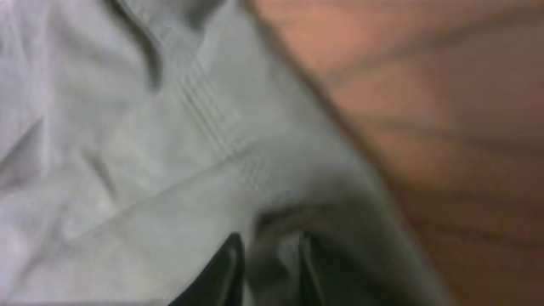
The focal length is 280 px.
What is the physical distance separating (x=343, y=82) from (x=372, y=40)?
0.072 ft

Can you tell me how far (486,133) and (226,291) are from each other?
95 millimetres

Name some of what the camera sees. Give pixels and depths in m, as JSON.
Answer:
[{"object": "shorts", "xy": [128, 153], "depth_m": 0.145}]

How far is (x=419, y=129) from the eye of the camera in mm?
98

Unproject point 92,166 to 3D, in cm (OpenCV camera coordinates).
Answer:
(-9.8, 0.8, 15.2)

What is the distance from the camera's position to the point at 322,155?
0.107 metres

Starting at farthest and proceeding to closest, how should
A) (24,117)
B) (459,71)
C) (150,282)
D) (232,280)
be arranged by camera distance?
(24,117), (150,282), (459,71), (232,280)

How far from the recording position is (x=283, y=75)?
12.3cm

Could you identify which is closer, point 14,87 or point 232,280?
point 232,280

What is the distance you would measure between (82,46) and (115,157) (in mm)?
86

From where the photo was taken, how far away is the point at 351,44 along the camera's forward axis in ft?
0.384

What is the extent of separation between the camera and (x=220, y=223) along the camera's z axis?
0.384ft

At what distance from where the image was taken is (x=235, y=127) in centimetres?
12.6

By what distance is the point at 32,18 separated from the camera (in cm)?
20.2

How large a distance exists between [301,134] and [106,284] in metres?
0.117

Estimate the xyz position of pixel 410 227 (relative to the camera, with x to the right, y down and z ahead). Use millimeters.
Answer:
(47, 25, 90)

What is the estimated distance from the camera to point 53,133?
167 mm
